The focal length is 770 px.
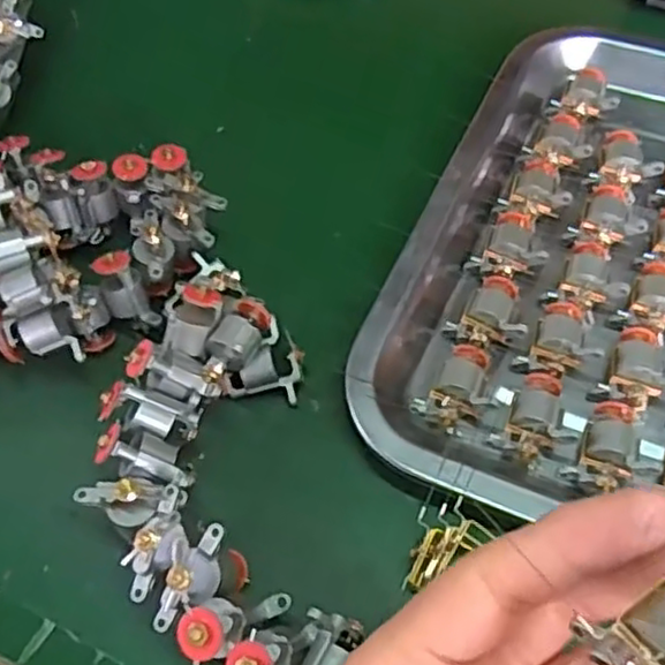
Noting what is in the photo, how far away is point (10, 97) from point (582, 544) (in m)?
0.35

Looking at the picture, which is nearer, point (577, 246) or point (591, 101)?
point (577, 246)

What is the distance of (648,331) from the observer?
0.960ft

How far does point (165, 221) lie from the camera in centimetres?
31.9

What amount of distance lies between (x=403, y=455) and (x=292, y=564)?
5.2 centimetres

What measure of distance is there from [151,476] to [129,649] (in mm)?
54

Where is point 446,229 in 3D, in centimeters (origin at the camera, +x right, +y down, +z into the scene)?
(4.9, -4.4, 33.3)

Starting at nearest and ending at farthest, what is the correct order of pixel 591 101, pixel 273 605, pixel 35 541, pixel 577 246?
pixel 273 605
pixel 35 541
pixel 577 246
pixel 591 101

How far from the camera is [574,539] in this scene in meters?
0.16

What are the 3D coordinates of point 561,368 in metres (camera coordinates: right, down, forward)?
(0.085, 0.013, 0.286)

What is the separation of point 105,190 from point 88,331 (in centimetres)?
6.9

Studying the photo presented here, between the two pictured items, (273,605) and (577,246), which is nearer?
(273,605)

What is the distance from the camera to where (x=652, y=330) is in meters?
0.29

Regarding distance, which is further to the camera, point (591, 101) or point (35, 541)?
point (591, 101)

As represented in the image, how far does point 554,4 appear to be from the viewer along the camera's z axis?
451 mm

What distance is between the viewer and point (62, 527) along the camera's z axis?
0.28 m

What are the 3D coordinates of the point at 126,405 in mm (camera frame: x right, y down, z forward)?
(-71, 25, 267)

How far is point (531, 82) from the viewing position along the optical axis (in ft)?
1.29

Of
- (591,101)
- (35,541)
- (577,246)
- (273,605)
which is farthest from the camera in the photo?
(591,101)

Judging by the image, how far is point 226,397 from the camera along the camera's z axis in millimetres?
295

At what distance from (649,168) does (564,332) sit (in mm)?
98

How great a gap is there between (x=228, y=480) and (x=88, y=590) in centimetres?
5.8

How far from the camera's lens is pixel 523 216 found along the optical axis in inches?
12.88
